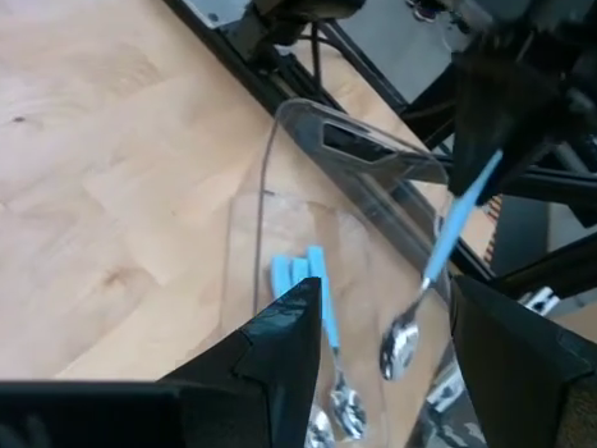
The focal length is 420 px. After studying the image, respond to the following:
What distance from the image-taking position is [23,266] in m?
0.272

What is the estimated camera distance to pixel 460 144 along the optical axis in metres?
0.232

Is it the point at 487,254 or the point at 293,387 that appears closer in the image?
the point at 293,387

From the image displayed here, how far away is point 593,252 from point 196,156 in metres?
0.352

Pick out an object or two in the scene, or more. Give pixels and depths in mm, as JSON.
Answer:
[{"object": "light-blue handle", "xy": [437, 268], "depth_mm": 252}]

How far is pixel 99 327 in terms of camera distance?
0.276m

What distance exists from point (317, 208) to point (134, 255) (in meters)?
0.176

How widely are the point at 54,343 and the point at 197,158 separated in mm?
179

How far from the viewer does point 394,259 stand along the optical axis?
43.4cm

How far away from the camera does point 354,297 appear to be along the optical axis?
0.386 meters

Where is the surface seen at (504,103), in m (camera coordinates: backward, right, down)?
(-0.206, 0.108, -0.063)

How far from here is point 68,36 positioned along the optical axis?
362 millimetres

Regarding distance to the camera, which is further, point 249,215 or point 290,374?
point 249,215

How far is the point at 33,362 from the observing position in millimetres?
252

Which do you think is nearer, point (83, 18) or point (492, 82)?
point (492, 82)

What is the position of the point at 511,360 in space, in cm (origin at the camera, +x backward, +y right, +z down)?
(-6.8, 3.7, 2.4)

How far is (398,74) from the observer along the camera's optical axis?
7.242 feet

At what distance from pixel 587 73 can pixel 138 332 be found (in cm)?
30.6
